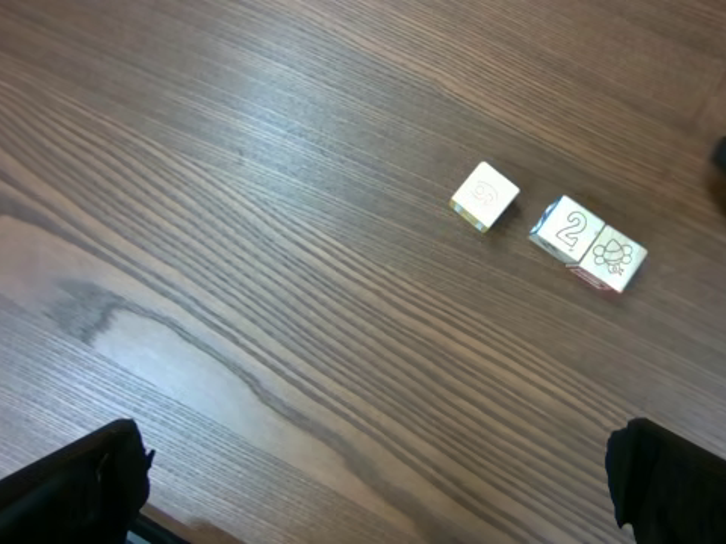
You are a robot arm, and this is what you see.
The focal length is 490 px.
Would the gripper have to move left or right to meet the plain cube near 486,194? Looks like right.
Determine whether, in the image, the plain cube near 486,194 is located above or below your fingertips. In the image, the plain cube near 486,194 is above the fingertips.
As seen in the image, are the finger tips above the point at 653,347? No.
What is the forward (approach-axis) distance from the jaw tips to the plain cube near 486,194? 0.216 m forward.
